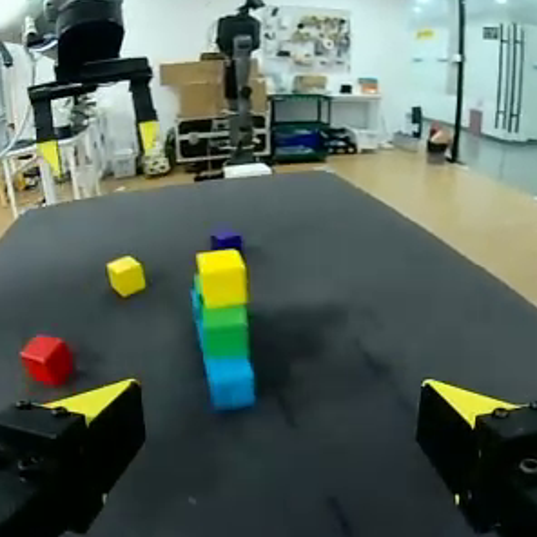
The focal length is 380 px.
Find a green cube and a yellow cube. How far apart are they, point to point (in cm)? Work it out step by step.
Green cube: at (224, 323), depth ≈ 25.5 cm
Yellow cube: at (220, 269), depth ≈ 26.3 cm
Gap across the image ≈ 3.7 cm
Depth gap = 26.3 - 25.5 = 0.8 cm
Distance = √(gap across the image² + depth gap²) = √(3.7² + 0.8²) = 3.8 cm
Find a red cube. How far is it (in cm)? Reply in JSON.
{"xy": [48, 360], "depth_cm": 25.3}
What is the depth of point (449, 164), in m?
4.212
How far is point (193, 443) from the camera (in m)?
0.227
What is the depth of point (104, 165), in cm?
368.3
